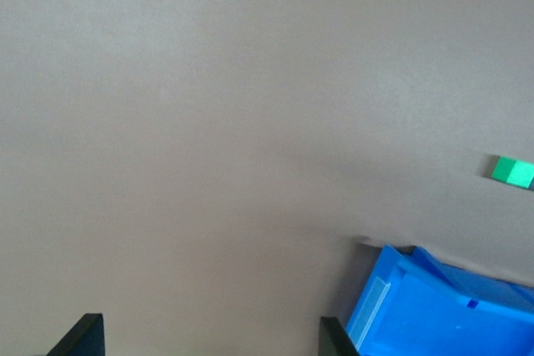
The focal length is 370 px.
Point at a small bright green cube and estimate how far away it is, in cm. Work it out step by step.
Location: (516, 173)
Edges: (511, 184), (517, 161)
Span in pixels = √((517 - 511)² + (184 - 161)²) = 24 px
True span ≈ 3.5 cm
Distance from the camera = focal length × true span / span in pixels = 370 × 3.5 / 24 = 54.0 cm
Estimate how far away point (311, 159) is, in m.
0.544
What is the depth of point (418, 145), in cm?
53.8
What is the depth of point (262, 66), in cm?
50.4
